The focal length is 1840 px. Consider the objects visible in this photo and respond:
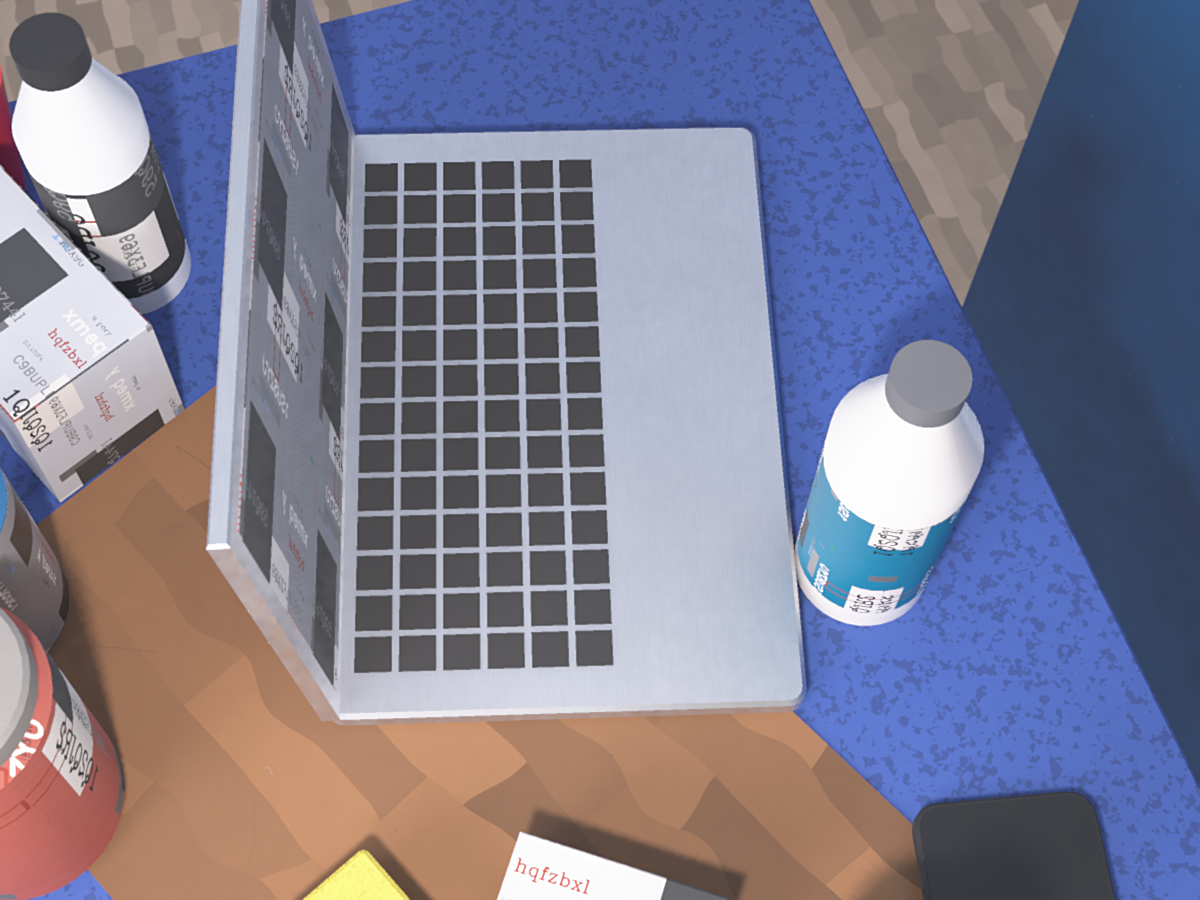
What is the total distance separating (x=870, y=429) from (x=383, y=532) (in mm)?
235

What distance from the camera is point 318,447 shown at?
76.8 cm

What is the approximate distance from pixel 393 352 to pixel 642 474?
0.131m

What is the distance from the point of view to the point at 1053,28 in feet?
6.596

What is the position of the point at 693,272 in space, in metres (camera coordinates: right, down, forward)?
(0.045, -0.085, 0.878)

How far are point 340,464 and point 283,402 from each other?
110 millimetres

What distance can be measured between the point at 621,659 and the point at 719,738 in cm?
5.4

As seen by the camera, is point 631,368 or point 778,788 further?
point 631,368

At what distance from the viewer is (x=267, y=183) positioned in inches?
27.72

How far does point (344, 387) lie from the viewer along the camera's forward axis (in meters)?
0.836

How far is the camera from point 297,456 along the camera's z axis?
0.725 m

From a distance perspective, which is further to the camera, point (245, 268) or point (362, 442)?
point (362, 442)

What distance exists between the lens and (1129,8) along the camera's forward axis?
113.9 centimetres

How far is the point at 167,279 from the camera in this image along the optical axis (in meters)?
0.867

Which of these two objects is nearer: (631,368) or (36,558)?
(36,558)

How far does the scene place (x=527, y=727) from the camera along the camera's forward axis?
0.788 m

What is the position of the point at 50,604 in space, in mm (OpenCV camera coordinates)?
(-233, 65, 779)
